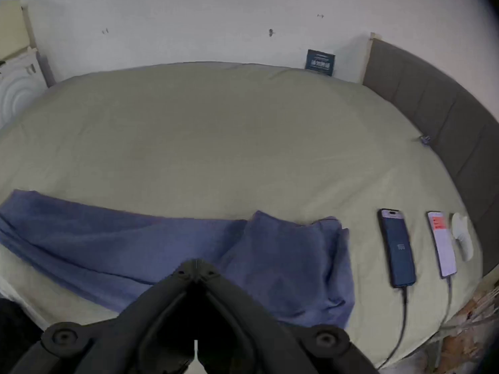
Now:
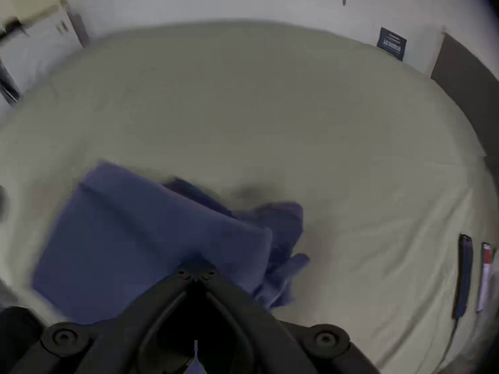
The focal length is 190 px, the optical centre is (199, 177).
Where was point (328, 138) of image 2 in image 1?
[204, 155]
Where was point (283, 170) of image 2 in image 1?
[164, 179]
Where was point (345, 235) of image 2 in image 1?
[203, 215]
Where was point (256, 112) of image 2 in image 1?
[157, 145]
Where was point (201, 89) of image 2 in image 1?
[126, 132]
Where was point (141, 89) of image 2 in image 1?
[88, 133]
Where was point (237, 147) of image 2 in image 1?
[139, 168]
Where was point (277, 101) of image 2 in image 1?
[174, 135]
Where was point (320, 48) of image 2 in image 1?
[233, 85]
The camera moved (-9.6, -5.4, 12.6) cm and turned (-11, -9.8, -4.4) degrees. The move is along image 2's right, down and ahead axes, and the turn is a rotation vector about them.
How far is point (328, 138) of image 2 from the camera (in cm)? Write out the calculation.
Same point in image 1: (204, 155)
Lens distortion: too large to triangulate
Depth ≈ 21.4 cm
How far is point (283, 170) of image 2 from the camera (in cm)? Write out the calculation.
Same point in image 1: (164, 179)
Lens distortion: too large to triangulate
Depth ≈ 19.9 cm
